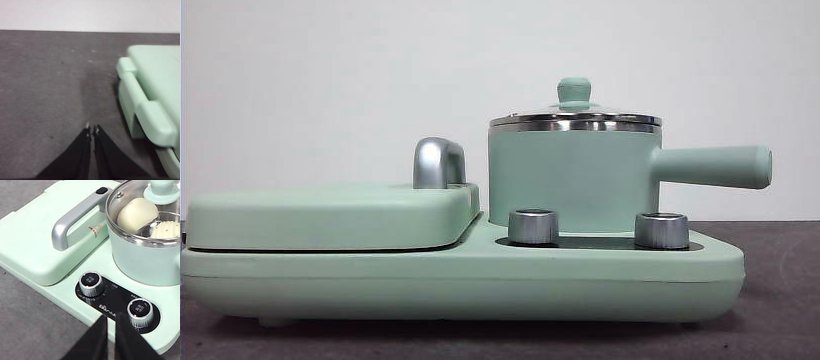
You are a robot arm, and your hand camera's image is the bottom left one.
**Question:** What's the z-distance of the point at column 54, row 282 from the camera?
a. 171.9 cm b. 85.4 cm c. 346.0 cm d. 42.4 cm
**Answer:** d. 42.4 cm

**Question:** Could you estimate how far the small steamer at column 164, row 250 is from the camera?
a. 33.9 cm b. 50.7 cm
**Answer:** a. 33.9 cm

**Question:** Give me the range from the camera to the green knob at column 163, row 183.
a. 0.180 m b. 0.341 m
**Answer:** b. 0.341 m

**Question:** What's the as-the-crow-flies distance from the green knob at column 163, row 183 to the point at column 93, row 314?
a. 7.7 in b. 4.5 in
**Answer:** a. 7.7 in

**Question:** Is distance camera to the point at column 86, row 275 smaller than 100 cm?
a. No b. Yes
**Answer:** b. Yes

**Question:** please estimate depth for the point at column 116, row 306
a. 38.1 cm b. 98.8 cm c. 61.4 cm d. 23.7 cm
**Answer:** a. 38.1 cm

